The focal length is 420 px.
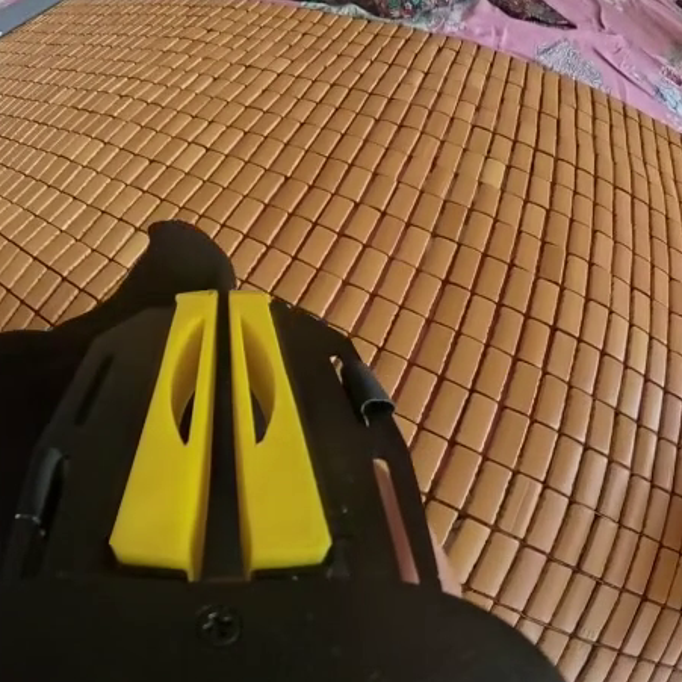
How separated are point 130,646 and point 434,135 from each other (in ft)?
1.371

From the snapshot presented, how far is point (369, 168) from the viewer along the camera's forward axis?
35.1 cm

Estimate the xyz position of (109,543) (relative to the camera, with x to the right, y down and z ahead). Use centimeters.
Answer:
(-3.3, 3.2, 5.5)

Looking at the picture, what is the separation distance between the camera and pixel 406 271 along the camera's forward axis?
31.2cm

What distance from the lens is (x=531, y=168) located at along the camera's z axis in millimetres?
366

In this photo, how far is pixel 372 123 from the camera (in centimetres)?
37.8

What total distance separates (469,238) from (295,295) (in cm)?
14.5

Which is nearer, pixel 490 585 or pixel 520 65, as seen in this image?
pixel 490 585

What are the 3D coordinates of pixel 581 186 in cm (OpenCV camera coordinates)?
(23.2, -13.2, 35.9)

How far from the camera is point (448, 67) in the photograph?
1.391 ft

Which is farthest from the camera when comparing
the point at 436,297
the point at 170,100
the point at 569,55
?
the point at 569,55

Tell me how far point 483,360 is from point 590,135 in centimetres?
30.7

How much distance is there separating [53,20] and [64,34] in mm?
109

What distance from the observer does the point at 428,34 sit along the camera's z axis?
0.460 meters

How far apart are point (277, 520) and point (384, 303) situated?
244 millimetres

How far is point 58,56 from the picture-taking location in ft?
1.445

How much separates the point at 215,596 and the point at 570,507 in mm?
265

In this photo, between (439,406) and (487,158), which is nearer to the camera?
(439,406)

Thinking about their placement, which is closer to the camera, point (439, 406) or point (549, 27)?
point (439, 406)

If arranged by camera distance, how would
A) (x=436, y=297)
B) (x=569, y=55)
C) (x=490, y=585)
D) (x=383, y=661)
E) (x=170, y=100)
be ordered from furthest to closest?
(x=569, y=55), (x=170, y=100), (x=436, y=297), (x=490, y=585), (x=383, y=661)

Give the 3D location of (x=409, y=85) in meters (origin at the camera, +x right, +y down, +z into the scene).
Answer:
(0.085, -0.262, 0.403)

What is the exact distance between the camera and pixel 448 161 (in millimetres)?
359

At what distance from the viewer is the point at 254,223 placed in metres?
0.323
